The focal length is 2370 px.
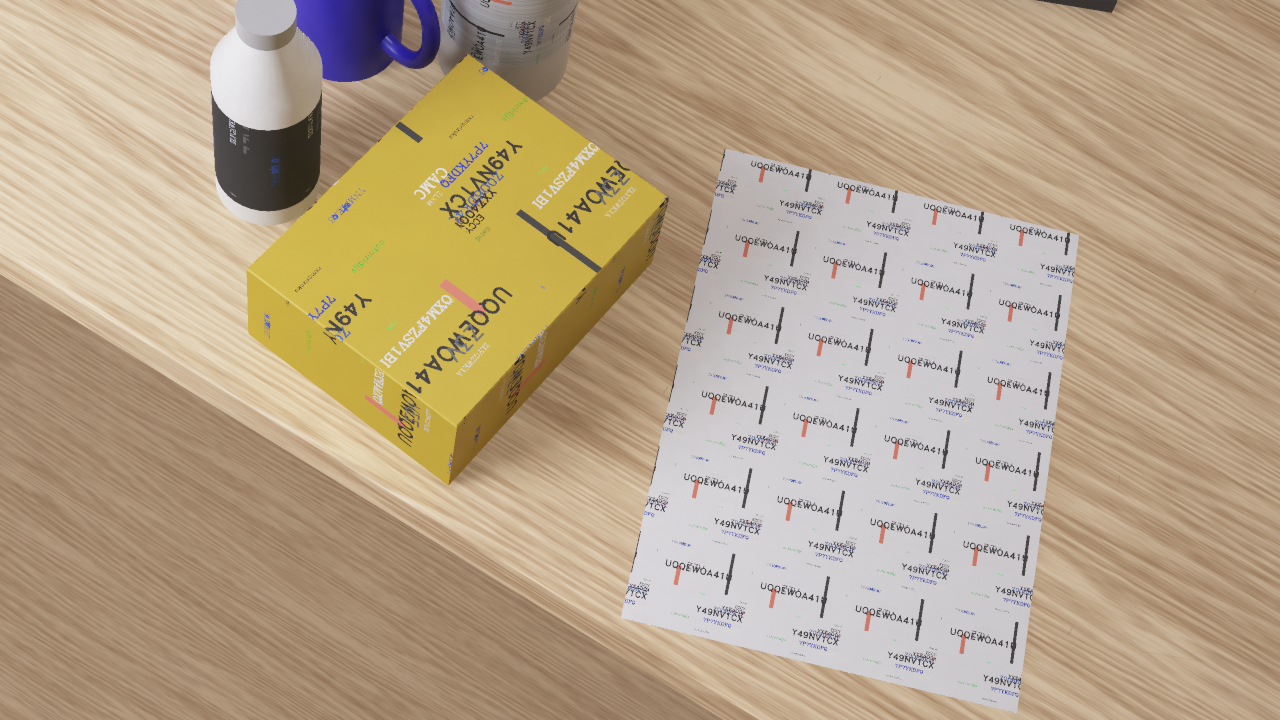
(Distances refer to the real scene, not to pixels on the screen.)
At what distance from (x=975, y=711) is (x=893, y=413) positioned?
172 millimetres

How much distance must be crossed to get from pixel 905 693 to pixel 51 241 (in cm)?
51.3

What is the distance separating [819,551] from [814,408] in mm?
84

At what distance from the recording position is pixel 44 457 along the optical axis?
7.069 ft

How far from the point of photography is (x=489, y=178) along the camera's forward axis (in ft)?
4.095

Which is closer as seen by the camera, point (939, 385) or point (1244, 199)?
point (939, 385)

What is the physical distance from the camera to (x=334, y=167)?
132.1 centimetres

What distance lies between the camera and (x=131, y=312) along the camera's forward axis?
49.72 inches

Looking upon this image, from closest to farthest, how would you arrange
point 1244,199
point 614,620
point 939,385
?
point 614,620 → point 939,385 → point 1244,199

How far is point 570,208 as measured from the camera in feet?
4.088

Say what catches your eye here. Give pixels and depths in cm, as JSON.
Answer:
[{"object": "bottle", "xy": [266, 114], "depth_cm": 120.2}]

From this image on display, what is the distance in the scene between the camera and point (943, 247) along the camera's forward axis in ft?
4.427

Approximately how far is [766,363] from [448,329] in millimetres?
193

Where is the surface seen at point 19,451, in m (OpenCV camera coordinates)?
(-0.563, 0.083, 2.154)

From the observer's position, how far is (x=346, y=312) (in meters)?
1.200

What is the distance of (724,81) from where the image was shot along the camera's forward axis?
54.46 inches

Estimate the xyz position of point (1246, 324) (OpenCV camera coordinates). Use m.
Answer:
(0.346, -0.020, 1.353)

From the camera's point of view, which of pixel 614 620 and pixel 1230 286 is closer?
pixel 614 620
